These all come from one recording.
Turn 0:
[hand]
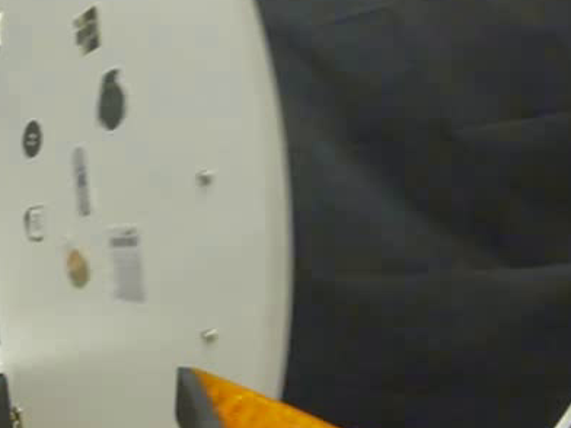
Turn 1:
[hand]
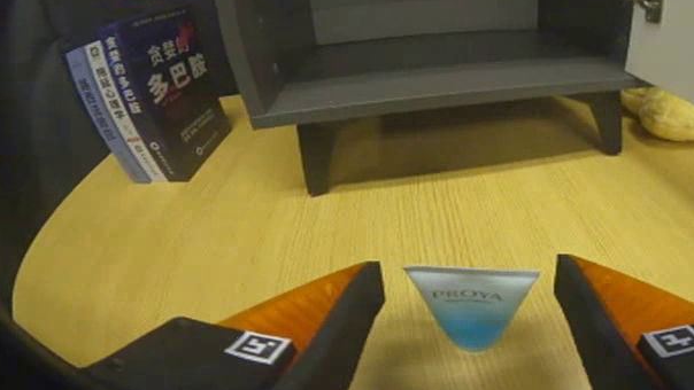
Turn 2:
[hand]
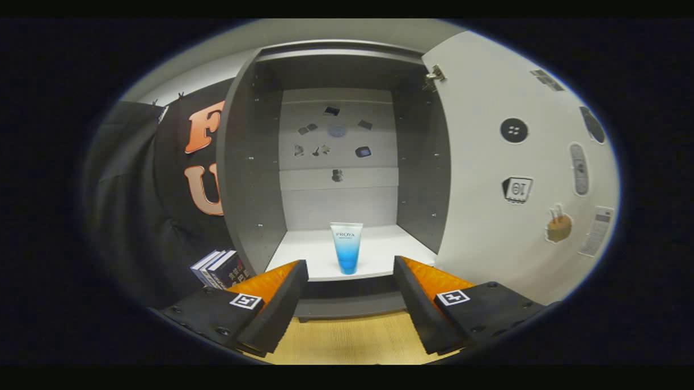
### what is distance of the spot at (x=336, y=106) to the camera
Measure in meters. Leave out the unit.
0.537

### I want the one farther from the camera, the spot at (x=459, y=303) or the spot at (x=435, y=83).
spot at (x=435, y=83)

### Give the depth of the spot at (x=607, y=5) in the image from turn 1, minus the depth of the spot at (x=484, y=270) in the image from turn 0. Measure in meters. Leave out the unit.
-0.749

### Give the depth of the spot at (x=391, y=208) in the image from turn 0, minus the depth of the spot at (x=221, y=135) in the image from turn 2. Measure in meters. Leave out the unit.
0.941

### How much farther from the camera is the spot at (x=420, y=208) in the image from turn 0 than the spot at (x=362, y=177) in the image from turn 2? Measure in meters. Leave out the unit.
0.541

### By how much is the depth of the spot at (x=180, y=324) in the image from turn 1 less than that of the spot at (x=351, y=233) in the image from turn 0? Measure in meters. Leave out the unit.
1.111

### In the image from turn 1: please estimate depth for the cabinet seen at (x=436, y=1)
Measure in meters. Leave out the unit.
0.493

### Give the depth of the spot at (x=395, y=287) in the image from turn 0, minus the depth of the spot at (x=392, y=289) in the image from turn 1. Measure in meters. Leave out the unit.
0.871

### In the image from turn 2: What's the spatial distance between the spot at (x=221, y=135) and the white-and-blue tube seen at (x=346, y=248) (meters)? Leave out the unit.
0.288

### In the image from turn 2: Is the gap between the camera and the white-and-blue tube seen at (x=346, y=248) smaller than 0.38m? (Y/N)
Y

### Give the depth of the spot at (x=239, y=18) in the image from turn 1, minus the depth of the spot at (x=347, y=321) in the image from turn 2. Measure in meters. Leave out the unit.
-0.112

